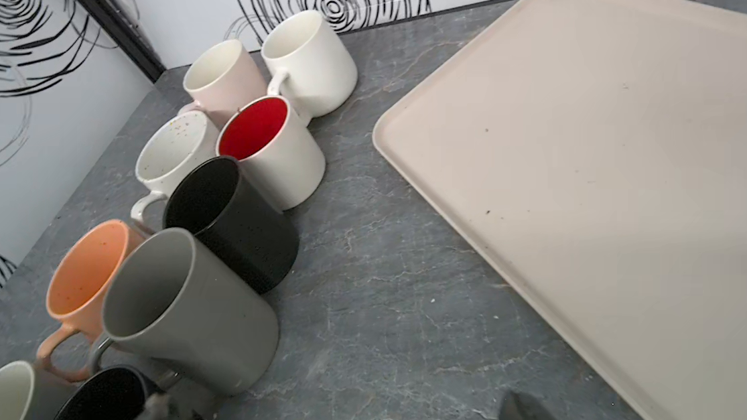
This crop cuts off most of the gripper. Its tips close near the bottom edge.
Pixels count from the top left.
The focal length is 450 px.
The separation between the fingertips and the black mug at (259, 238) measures 0.297 metres.
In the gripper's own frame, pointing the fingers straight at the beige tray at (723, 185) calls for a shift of 0.247 metres right and 0.056 metres down.
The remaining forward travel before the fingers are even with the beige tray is 0.186 metres.
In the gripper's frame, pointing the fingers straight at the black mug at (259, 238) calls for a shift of 0.069 metres left and 0.141 metres down.
